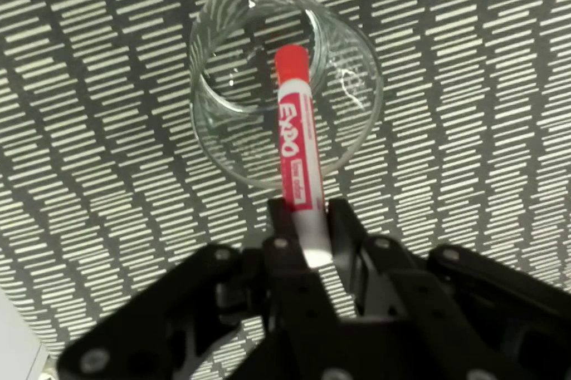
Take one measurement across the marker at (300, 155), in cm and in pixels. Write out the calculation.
True span ≈ 1.7 cm
Endpoints: (280, 158), (318, 154)
Span in pixels = √((318 − 280)² + (158 − 154)²) = 38 px
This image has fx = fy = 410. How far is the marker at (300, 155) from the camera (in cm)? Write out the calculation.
Distance = focal length × true span ÷ span in pixels = 410 × 1.7 ÷ 38 = 18.3 cm
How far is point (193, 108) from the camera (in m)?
0.25
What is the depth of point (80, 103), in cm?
24.6
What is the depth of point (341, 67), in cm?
25.2
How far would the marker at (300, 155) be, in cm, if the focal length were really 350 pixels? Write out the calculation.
Distance = focal length × true span ÷ span in pixels = 350 × 1.7 ÷ 38 = 15.7 cm
